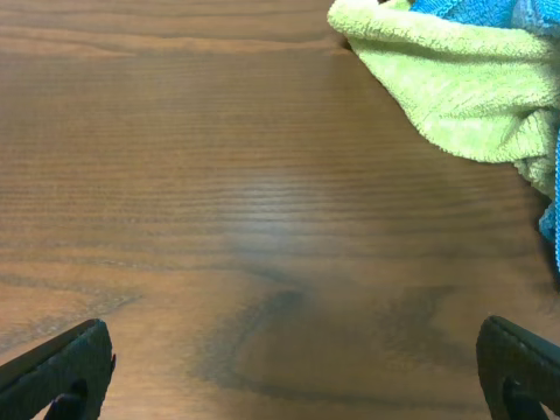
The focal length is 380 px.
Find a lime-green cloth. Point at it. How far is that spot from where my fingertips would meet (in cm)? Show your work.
Where the fingertips would meet: pixel (287, 347), depth ≈ 9.5 cm
Lime-green cloth: pixel (474, 77), depth ≈ 21.8 cm
Forward = object depth - fingertip depth = 21.8 - 9.5 = 12.3 cm
Right of the fingertips ≈ 10.8 cm
Down from the fingertips ≈ -11.1 cm
Straight-line distance = sqrt(forward^2 + right^2 + down^2) = sqrt(12.3^2 + 10.8^2 + (-11.1)^2) = 19.8 cm
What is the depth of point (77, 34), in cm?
28.5
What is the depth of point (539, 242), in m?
0.211
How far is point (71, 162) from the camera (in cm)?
22.7
